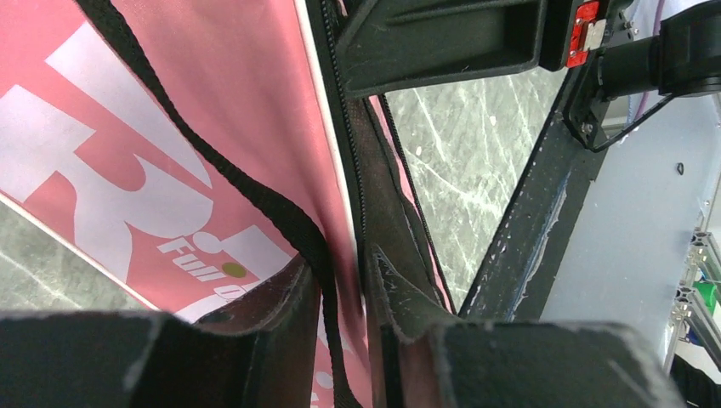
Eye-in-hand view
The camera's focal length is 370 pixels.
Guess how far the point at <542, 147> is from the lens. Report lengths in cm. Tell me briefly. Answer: Somewhere near 42.5 cm.
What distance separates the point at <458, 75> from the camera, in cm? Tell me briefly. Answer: Close to 13.1 cm.
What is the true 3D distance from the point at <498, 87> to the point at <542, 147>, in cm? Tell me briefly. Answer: That's roughly 9.8 cm.
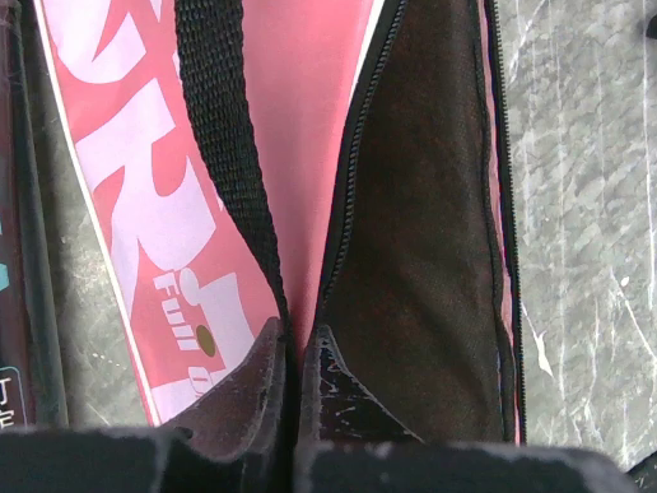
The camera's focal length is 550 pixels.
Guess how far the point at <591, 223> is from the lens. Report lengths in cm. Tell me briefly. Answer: Somewhere near 39.4 cm.
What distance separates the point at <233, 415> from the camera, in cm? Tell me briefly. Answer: Close to 8.2 cm.
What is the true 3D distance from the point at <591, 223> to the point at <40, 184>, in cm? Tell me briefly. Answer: That's roughly 35.9 cm.
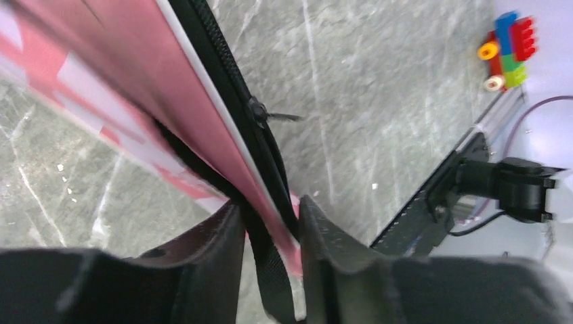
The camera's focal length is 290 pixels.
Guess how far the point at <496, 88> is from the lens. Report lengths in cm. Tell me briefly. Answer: Somewhere near 55.2 cm.
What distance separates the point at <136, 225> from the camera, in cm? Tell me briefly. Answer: Close to 26.8 cm.
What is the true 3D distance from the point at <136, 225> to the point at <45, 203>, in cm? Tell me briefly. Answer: That's roughly 7.1 cm.
